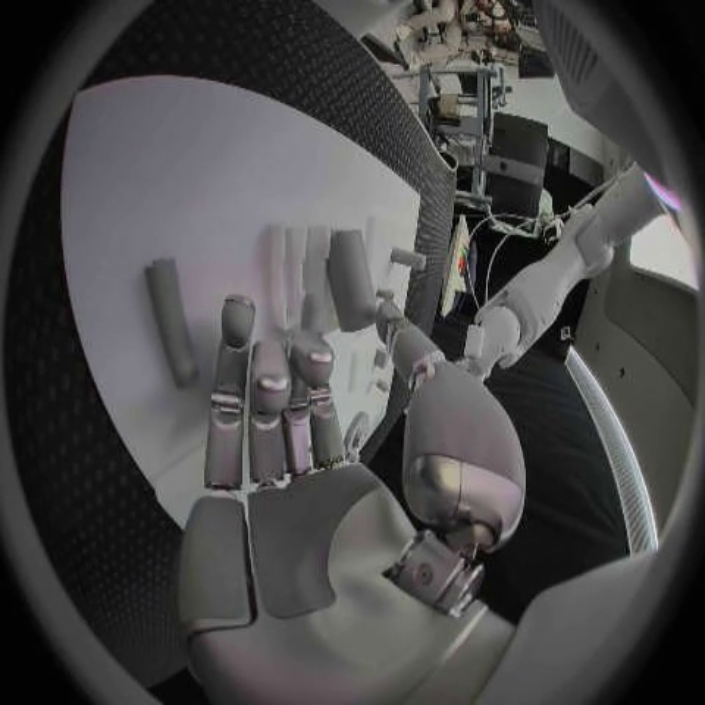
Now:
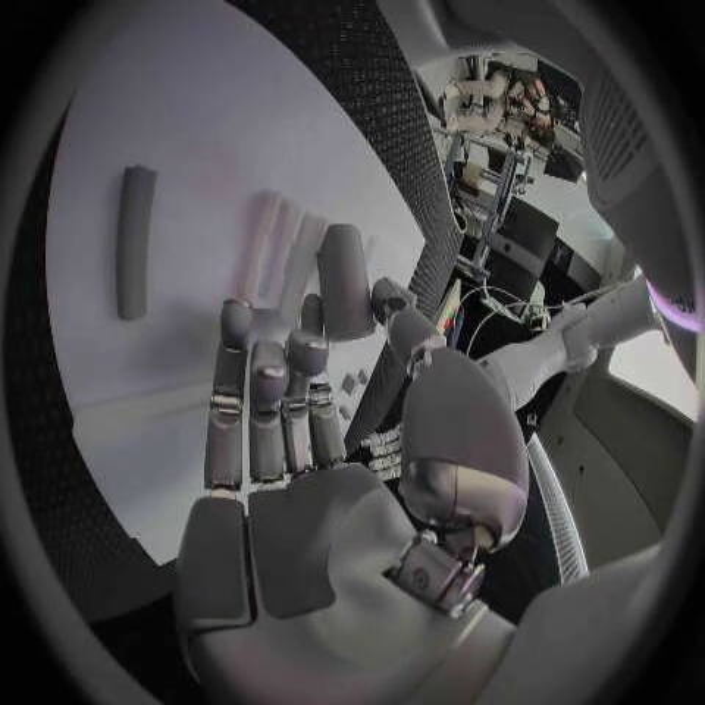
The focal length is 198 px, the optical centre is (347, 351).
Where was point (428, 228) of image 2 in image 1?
[421, 183]
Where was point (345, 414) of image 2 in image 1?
[381, 387]
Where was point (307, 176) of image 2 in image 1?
[300, 195]
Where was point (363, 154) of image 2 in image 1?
[343, 149]
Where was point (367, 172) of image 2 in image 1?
[351, 162]
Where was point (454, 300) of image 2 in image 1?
[463, 236]
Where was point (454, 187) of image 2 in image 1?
[434, 124]
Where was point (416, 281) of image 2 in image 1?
[421, 237]
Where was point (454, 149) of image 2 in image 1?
[423, 86]
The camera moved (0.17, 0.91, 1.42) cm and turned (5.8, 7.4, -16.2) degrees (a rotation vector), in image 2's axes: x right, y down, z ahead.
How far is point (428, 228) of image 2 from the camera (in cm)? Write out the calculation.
Match in image 1: (421, 183)
Lens distortion: too large to triangulate
Depth ≈ 28.7 cm
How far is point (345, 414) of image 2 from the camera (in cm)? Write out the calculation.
Match in image 1: (381, 387)
Lens distortion: too large to triangulate
Depth ≈ 28.6 cm
